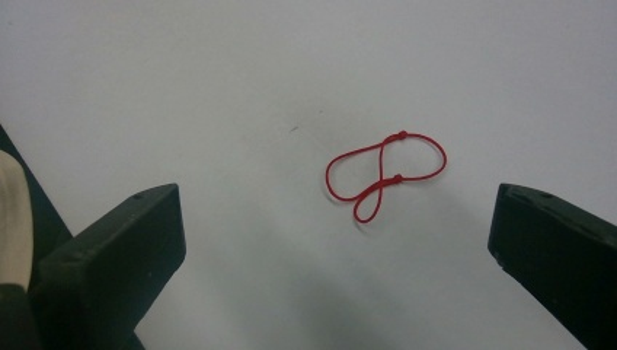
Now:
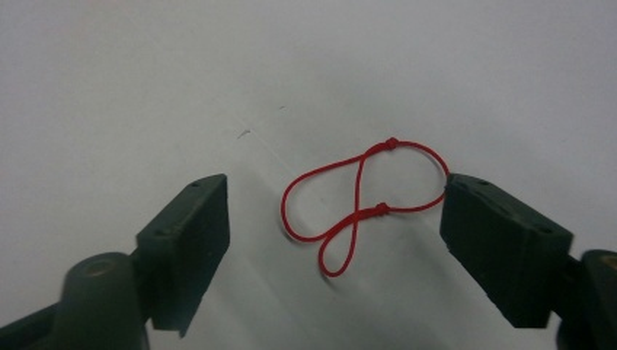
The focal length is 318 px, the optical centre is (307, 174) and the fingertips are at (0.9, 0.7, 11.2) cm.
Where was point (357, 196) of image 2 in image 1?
[381, 169]
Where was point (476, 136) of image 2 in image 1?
[463, 130]
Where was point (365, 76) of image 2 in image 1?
[381, 90]
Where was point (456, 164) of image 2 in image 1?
[450, 148]
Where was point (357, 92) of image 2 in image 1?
[375, 101]
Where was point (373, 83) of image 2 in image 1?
[387, 95]
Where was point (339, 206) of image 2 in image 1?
[366, 177]
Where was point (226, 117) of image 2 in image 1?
[280, 118]
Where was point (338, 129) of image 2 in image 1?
[363, 125]
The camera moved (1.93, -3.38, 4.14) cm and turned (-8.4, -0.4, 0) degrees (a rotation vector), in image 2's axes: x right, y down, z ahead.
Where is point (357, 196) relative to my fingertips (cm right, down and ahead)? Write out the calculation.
Match in image 1: (381, 169)
Lens distortion: small
Without the rotation = (381, 169) rotated by (8.4, 0.4, 0) degrees = (384, 122)
Disparity in y = 122 - 196 = -74 px
Pixels from centre = 122 - 174 = -52 px
Depth = (focal length · move down - pixels from centre · move ahead) / disparity = (318 · (-3.38) - (-52) · 4.14) / (-74) = (-1074.84 - (-215.28)) / (-74) = -859.56 / (-74) = 11.6 cm
Right of the camera = (x - centre x) · depth / focal length = (357 - 307) · 11.6 / 318 = 1.8 cm
Down from the camera = (y - centre y) · depth / focal length = (196 - 174) · 11.6 / 318 = 0.8 cm
Offset = (right, down, depth) - fingertips = (1.8, 0.8, 11.6) - (0.9, 0.7, 11.2) = (0.9, 0.1, 0.4) cm
Between the fingers? yes
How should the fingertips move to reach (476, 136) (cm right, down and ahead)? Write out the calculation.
Match in image 1: (463, 130)
Lens distortion: small
Without the rotation = (463, 130) rotated by (8.4, 0.4, 0) degrees = (471, 81)
Disparity in y = 81 - 136 = -55 px
Pixels from centre = 81 - 174 = -93 px
Depth = (focal length · move down - pixels from centre · move ahead) / disparity = (318 · (-3.38) - (-93) · 4.14) / (-55) = (-1074.84 - (-385.02)) / (-55) = -689.82 / (-55) = 12.5 cm
Right of the camera = (x - centre x) · depth / focal length = (476 - 307) · 12.5 / 318 = 6.6 cm
Down from the camera = (y - centre y) · depth / focal length = (136 - 174) · 12.5 / 318 = -1.5 cm
Offset = (right, down, depth) - fingertips = (6.6, -1.5, 12.5) - (0.9, 0.7, 11.2) = (5.7, -2.2, 1.3) cm
Between the fingers? no
